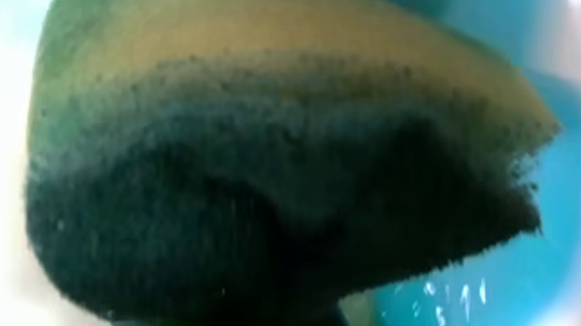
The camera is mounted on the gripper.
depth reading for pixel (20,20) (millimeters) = 82
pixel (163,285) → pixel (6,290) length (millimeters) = 25
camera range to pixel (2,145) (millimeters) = 86
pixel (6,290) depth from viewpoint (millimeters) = 93
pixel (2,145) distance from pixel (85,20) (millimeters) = 22
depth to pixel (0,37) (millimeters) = 82
